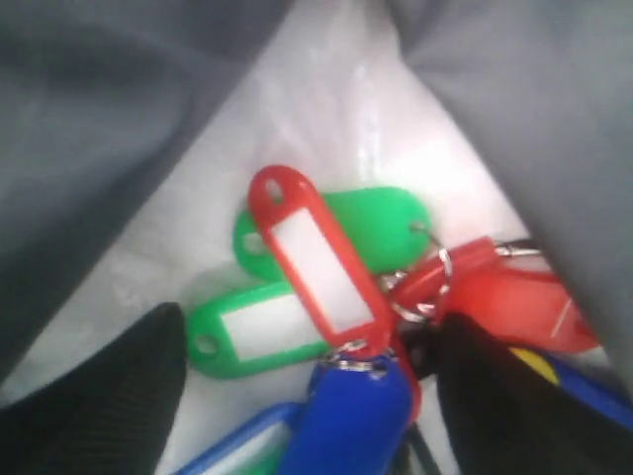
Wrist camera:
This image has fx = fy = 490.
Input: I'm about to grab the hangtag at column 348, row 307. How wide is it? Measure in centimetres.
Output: ~1.7 cm
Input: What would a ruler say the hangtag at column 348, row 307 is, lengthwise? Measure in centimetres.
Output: ~5.0 cm
